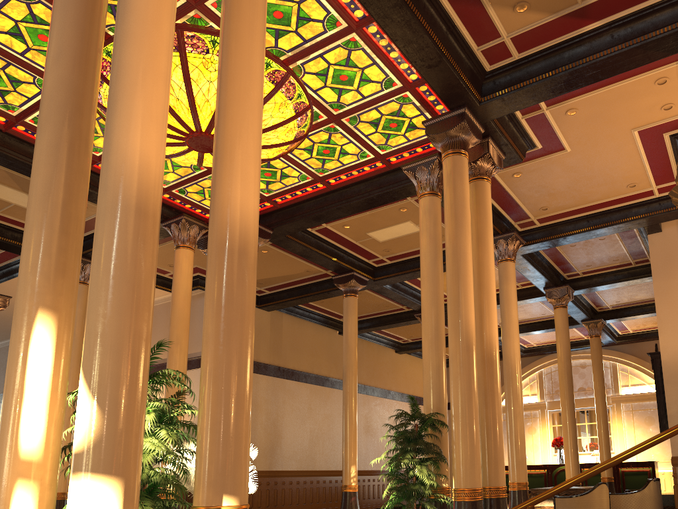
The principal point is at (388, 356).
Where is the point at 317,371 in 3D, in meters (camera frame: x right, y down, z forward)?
(-2.14, 0.46, 18.51)

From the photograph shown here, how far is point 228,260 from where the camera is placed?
395cm

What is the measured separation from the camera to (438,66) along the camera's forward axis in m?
6.93

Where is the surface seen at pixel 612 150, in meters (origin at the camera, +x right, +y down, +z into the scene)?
(3.68, -3.36, 9.39)

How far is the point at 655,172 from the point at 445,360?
5.29 metres

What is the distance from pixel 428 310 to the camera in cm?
856

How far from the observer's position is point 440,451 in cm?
754

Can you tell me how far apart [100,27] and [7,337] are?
797 inches

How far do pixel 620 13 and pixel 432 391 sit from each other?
512 centimetres

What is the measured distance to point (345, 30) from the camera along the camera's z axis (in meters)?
6.68

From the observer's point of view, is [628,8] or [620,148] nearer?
[628,8]

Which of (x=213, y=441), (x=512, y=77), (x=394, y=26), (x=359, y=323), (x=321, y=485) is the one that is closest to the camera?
(x=213, y=441)

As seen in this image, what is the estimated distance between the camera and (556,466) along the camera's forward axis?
795 inches

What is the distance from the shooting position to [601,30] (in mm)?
6767

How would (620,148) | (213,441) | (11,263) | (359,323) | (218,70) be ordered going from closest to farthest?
(213,441), (218,70), (620,148), (11,263), (359,323)

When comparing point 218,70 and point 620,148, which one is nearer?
point 218,70

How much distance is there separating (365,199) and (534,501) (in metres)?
6.98

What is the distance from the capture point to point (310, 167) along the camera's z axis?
31.6 feet

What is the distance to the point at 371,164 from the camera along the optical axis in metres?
9.61

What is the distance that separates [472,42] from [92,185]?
659cm

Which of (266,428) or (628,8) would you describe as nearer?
(628,8)

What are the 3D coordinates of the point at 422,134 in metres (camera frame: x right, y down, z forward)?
(0.53, -3.39, 8.80)

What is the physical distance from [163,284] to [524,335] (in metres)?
12.1
